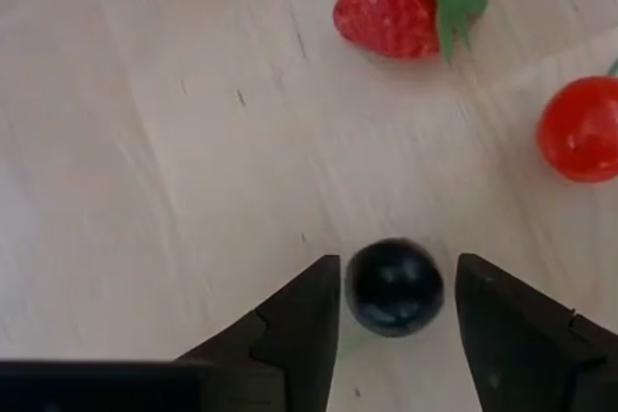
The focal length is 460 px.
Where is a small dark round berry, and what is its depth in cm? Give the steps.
Pixel: (395, 286)
Edge pixels: (371, 244), (415, 331)
Apparent size = √((415 − 371)² + (331 − 244)²) = 97 px
Actual size ≈ 2.3 cm
Depth = focal length × actual size / apparent size = 460 × 2.3 / 97 = 10.9 cm
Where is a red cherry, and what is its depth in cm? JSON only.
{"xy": [593, 129], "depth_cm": 9.7}
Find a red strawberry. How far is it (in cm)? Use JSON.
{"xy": [388, 7], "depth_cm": 10.4}
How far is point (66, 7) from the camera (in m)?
0.147
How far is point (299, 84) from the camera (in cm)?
13.0
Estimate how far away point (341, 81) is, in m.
0.127
